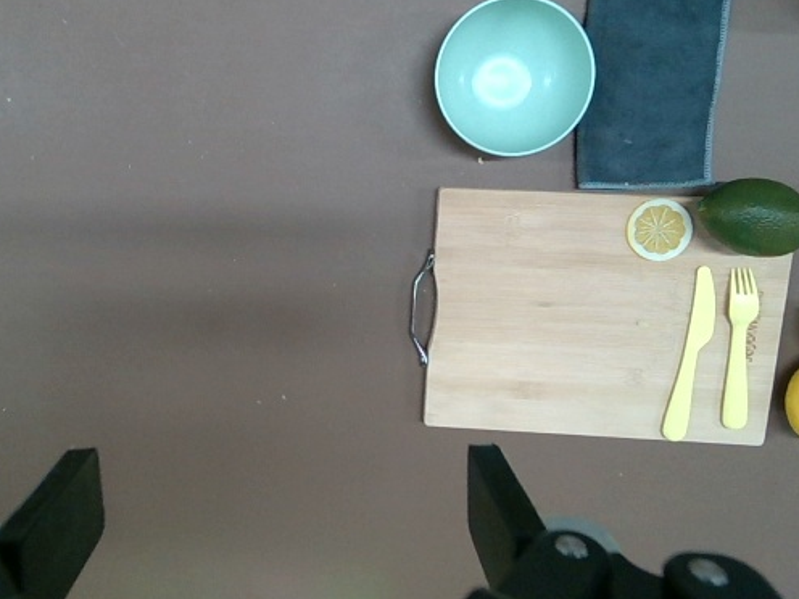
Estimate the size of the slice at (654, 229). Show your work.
Physical size: about 5.8 cm
Edges: (627, 229), (691, 229)
Size in pixels = 691 - 627 = 64 px
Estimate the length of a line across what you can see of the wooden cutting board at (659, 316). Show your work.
Physical size: about 32.4 cm
Edges: (437, 303), (781, 324)
Size in pixels = sqrt((781 - 437)^2 + (324 - 303)^2) = 345 px
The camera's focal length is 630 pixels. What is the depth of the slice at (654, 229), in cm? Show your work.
Distance = focal length * physical size / size in pixels = 630 * 5.8 / 64 = 57.1 cm
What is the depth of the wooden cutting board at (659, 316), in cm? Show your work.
Distance = focal length * physical size / size in pixels = 630 * 32.4 / 345 = 59.2 cm
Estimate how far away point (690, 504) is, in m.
0.62
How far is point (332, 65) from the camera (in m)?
0.58
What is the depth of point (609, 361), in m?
0.60
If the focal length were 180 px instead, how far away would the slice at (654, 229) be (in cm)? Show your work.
Distance = focal length * physical size / size in pixels = 180 * 5.8 / 64 = 16.3 cm
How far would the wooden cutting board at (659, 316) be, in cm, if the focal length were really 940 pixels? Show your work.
Distance = focal length * physical size / size in pixels = 940 * 32.4 / 345 = 88.3 cm
